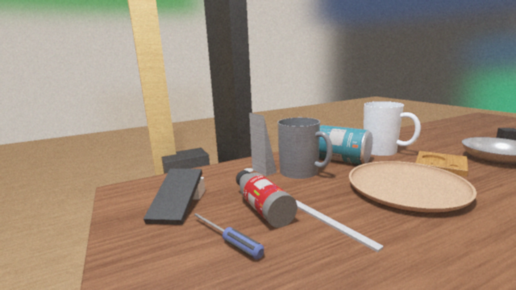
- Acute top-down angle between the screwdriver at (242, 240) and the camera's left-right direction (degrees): 44
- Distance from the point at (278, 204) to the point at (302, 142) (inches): 6.9
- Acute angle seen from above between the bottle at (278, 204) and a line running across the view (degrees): 64
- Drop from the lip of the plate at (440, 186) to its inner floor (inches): 0.6
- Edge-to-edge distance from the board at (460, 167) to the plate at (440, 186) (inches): 0.6
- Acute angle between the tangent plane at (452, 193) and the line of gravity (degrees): 89
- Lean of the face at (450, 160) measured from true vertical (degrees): 89
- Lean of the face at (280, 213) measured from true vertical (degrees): 0
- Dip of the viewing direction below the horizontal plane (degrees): 17
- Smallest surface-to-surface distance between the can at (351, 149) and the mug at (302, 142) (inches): 1.1
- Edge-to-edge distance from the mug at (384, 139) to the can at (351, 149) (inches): 1.2
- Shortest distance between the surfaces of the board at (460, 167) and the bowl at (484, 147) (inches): 0.5
